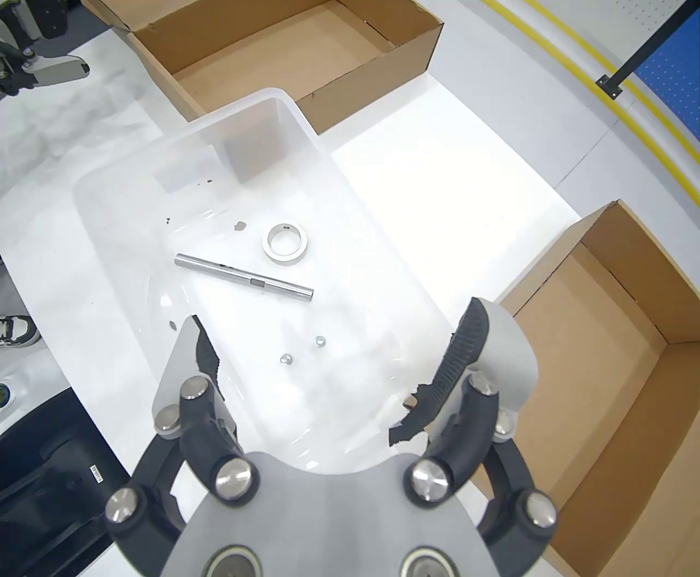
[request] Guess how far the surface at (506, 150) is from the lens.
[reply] 35.9cm
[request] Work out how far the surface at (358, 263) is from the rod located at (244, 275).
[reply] 12.6cm
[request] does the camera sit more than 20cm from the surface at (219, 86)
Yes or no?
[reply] yes
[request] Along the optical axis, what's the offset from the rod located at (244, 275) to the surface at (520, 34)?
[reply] 98.7cm
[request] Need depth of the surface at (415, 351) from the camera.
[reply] 28.9cm
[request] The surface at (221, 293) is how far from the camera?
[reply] 28.6cm
